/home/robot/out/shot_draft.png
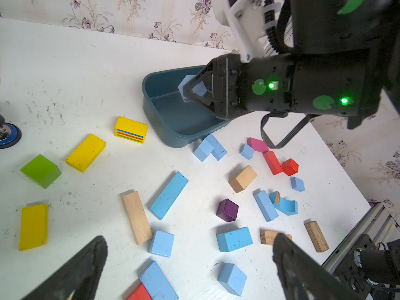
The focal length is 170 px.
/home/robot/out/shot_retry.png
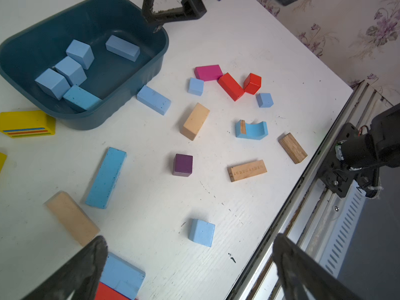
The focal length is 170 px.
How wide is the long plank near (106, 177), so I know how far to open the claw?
about 3 cm
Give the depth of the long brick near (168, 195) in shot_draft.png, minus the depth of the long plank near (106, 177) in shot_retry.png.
5 cm
